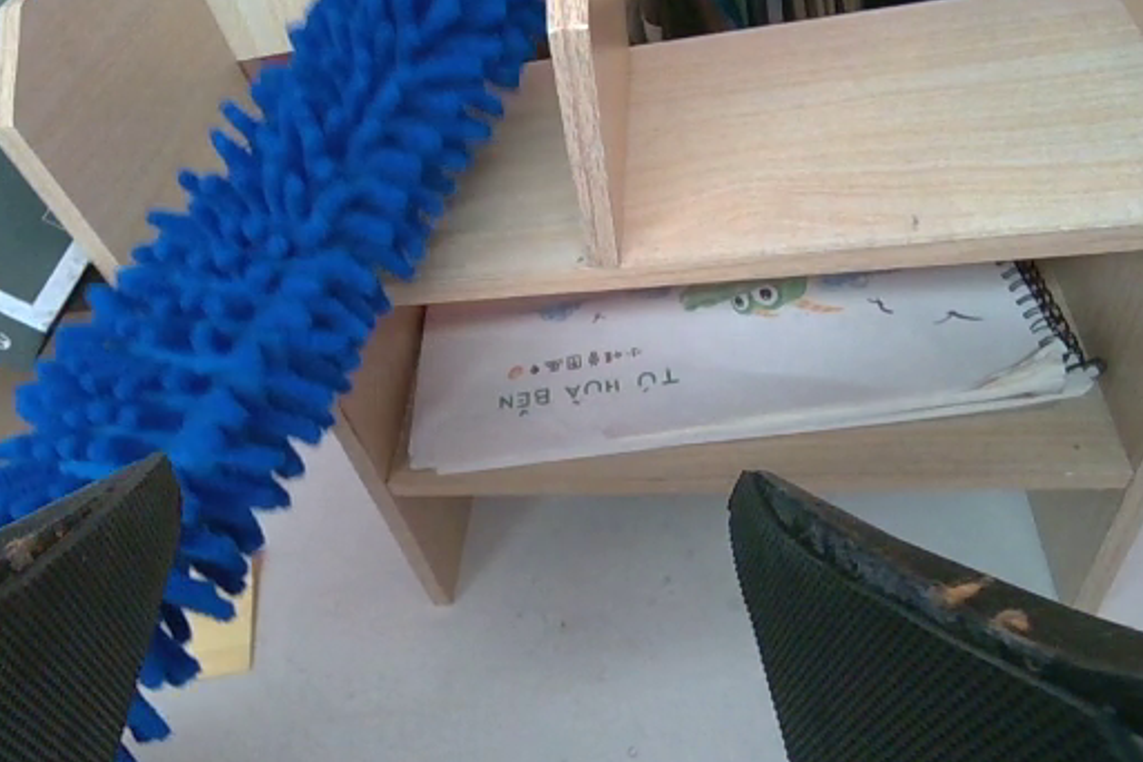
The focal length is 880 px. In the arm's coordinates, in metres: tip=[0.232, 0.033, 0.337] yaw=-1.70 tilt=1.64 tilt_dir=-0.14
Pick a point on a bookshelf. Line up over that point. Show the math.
Bookshelf: pixel (997, 125)
Spot straight below the gripper: below the image
Error right in the image ~ 0.165 m
Error up in the image ~ 0.180 m
Image right, in the arm's axes = (cos(yaw), sin(yaw)) = (cos(-1.70), sin(-1.70)) = (-0.129, -0.992)
Image up, in the arm's axes = (-sin(yaw), cos(yaw)) = (0.992, -0.129)
Move = error right * image right + error up * image up = 0.165 * (-0.129, -0.992) + 0.180 * (0.992, -0.129) = (0.157, -0.187) m
New position = tip + move = (0.232, 0.033) + (0.157, -0.187) = (0.389, -0.154) m
Length of the move = sqrt(0.157**2 + (-0.187)**2) = 0.244 m
Lined up before the move (within 0.02 m)? 0.244 >= 0.02, so no
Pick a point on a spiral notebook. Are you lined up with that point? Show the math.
Spiral notebook: pixel (533, 382)
Spot straight below the gripper: below the image
Error right in the image ~ -0.016 m
Error up in the image ~ 0.205 m
Image right, in the arm's axes = (cos(yaw), sin(yaw)) = (cos(-1.70), sin(-1.70)) = (-0.129, -0.992)
Image up, in the arm's axes = (-sin(yaw), cos(yaw)) = (0.992, -0.129)
Move = error right * image right + error up * image up = -0.016 * (-0.129, -0.992) + 0.205 * (0.992, -0.129) = (0.205, -0.011) m
New position = tip + move = (0.232, 0.033) + (0.205, -0.011) = (0.437, 0.022) m
Length of the move = sqrt(0.205**2 + (-0.011)**2) = 0.205 m
Lined up (within 0.02 m)? 0.205 >= 0.02, so no
